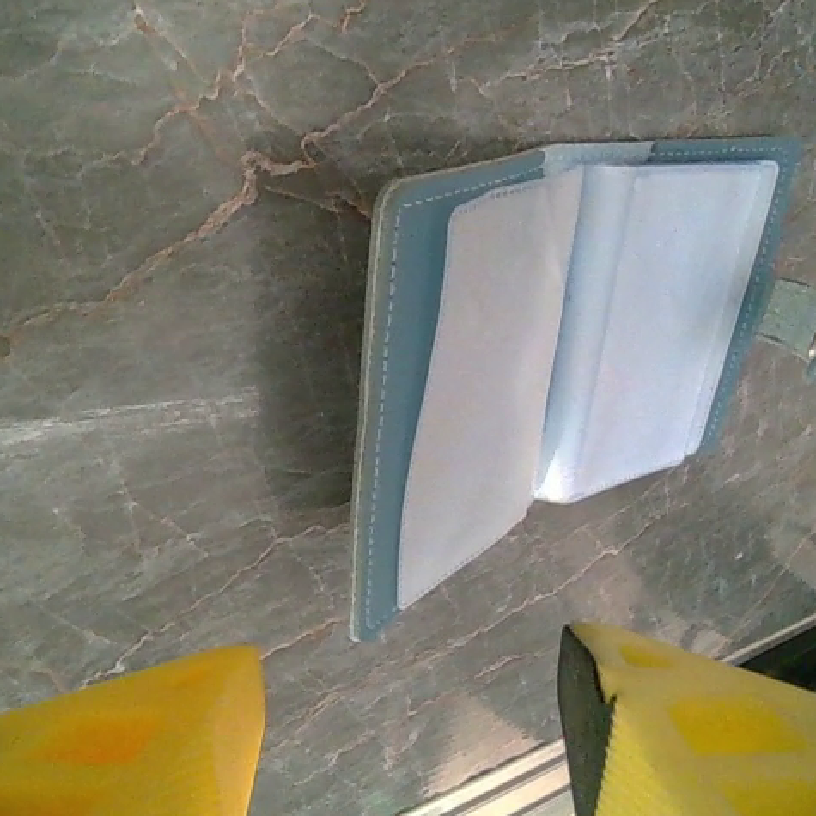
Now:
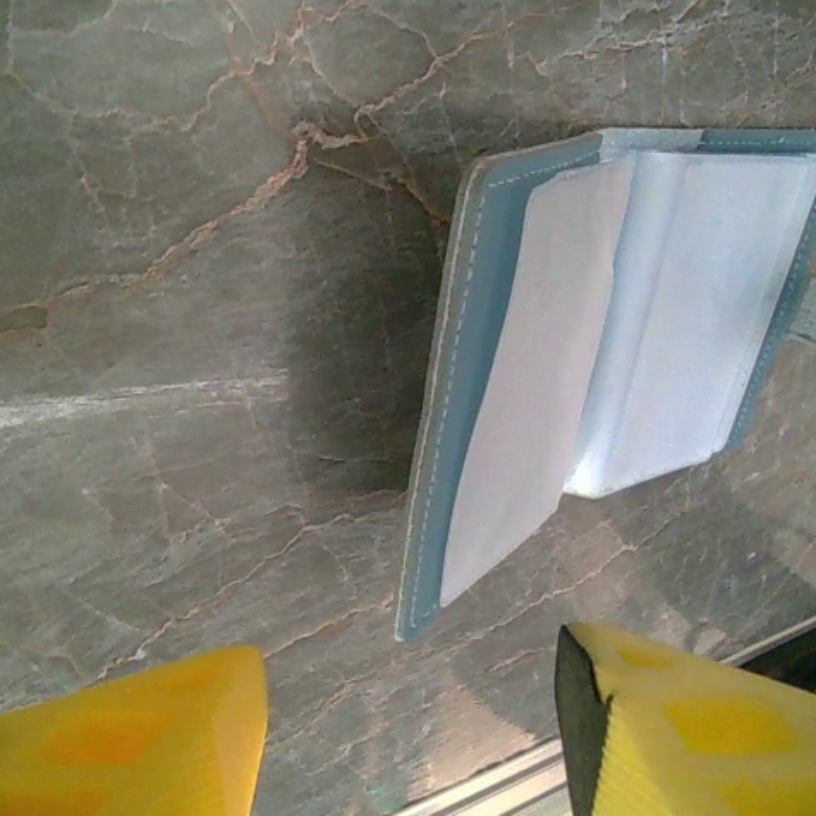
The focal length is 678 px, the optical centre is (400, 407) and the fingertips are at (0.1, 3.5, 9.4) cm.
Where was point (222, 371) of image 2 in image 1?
[185, 391]
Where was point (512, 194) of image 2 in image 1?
[433, 213]
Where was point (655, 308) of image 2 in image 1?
[614, 315]
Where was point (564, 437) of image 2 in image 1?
[525, 444]
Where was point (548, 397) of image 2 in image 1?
[506, 406]
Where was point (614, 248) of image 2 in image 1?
[564, 259]
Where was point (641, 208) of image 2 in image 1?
[591, 220]
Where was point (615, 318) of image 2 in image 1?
[572, 327]
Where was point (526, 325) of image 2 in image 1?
[466, 337]
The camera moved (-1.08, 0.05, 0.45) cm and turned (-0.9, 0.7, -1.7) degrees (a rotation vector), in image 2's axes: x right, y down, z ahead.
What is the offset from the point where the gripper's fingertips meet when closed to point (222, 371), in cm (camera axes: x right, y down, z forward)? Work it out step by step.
Same point in image 1: (185, 391)
Lens distortion: small
Corrected for the turn = (185, 391) rotated by (0.9, -0.7, 1.7) degrees = (176, 374)
Disparity in x = 176 - 222 = -46 px
Pixels from centre = 176 - 400 = -224 px
Depth = (focal length × move right - pixels from centre × move ahead) / disparity = (678 × (-1.08) - (-224) × 0.45) / (-46) = (-732.24 - (-100.8)) / (-46) = -631.44 / (-46) = 13.7 cm
Right of the camera = (x - centre x) × depth / focal length = (222 - 400) × 13.7 / 678 = -3.6 cm
Down from the camera = (y - centre y) × depth / focal length = (371 - 407) × 13.7 / 678 = -0.7 cm
Offset = (right, down, depth) - fingertips = (-3.6, -0.7, 13.7) - (0.1, 3.5, 9.4) = (-3.7, -4.2, 4.3) cm
If I closed now, would that point be between the fingertips? no
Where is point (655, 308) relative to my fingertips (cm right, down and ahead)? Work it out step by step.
Same point in image 1: (614, 315)
Lens distortion: small
Corrected for the turn = (614, 315) rotated by (0.9, -0.7, 1.7) degrees = (608, 311)
Disparity in x = 608 - 655 = -47 px
Pixels from centre = 608 - 400 = 208 px
Depth = (focal length × move right - pixels from centre × move ahead) / disparity = (678 × (-1.08) - 208 × 0.45) / (-47) = (-732.24 - 93.6) / (-47) = -825.84 / (-47) = 17.6 cm
Right of the camera = (x - centre x) × depth / focal length = (655 - 400) × 17.6 / 678 = 6.6 cm
Down from the camera = (y - centre y) × depth / focal length = (308 - 407) × 17.6 / 678 = -2.6 cm
Offset = (right, down, depth) - fingertips = (6.6, -2.6, 17.6) - (0.1, 3.5, 9.4) = (6.5, -6.1, 8.2) cm
If I closed now, would that point be between the fingertips? no
